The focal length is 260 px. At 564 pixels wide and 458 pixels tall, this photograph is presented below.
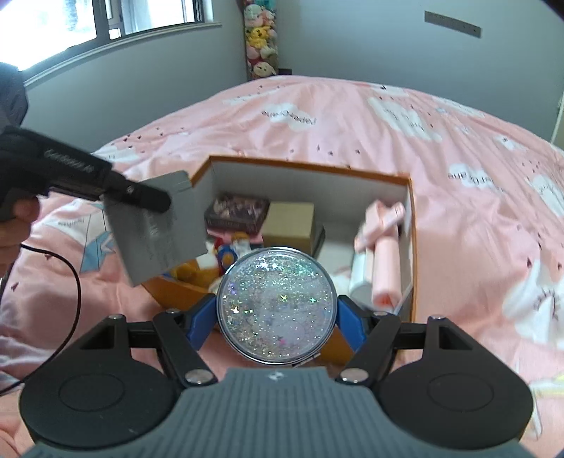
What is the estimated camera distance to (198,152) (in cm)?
49.3

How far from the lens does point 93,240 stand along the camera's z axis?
12.15 inches

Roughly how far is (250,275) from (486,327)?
1.014ft

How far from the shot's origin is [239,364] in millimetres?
283

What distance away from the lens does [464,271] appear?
285 millimetres

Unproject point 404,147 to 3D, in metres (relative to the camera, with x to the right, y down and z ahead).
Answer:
(0.303, -0.215, 0.552)

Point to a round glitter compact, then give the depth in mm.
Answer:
(277, 305), 128 mm

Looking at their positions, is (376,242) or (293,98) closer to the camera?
(376,242)

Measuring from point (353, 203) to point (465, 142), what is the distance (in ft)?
1.927

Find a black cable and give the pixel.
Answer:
(77, 279)

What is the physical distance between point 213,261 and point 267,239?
0.072 meters

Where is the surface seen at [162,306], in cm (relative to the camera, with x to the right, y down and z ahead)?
(-15.4, 9.3, 32.5)

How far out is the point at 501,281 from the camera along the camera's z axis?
257 millimetres

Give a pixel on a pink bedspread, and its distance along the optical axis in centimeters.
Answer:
[353, 120], 63.5 centimeters

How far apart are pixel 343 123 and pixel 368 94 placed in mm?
208

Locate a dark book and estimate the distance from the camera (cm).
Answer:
[236,211], 39.6 cm

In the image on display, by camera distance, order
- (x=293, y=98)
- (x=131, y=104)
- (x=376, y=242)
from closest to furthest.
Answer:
(x=376, y=242) → (x=293, y=98) → (x=131, y=104)

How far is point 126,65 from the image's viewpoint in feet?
3.582

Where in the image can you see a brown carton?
[289, 224]

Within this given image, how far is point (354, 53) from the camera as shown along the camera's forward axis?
5.181ft

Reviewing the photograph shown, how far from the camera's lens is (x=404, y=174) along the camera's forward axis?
48.2 cm

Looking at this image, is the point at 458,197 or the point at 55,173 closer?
the point at 55,173
